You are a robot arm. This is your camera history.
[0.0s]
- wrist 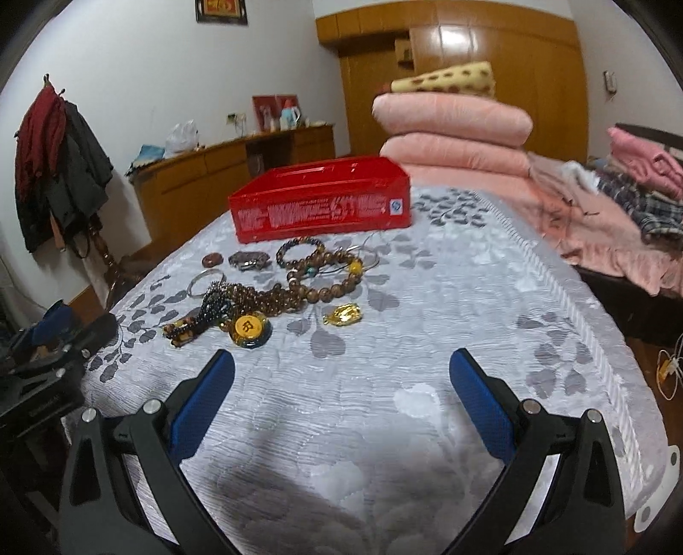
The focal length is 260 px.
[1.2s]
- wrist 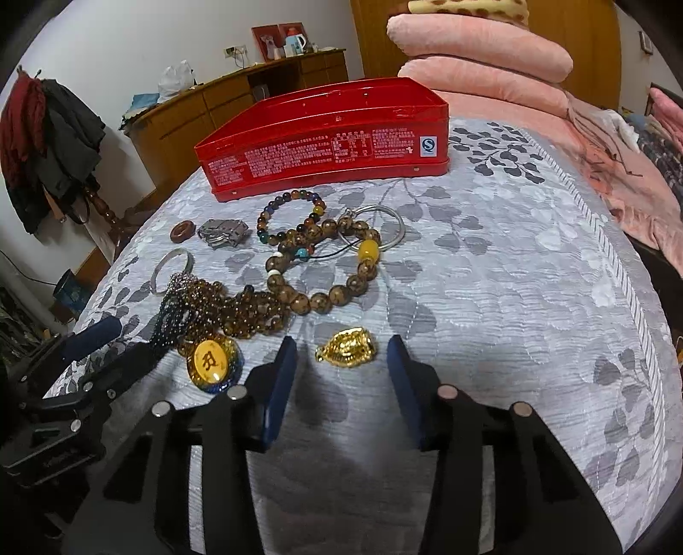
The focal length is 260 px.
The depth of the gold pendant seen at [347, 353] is 120 mm.
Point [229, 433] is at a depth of 57 mm.
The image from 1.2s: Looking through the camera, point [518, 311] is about 121 mm away.
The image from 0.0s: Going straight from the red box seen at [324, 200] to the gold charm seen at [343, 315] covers 172 mm.
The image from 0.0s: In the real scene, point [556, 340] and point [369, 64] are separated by 4257 mm, point to point.
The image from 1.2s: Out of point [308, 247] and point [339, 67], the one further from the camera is point [339, 67].
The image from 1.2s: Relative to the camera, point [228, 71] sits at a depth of 1493 mm.
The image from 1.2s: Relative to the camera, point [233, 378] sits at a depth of 121 mm.
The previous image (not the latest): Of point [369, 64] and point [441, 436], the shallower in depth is point [441, 436].
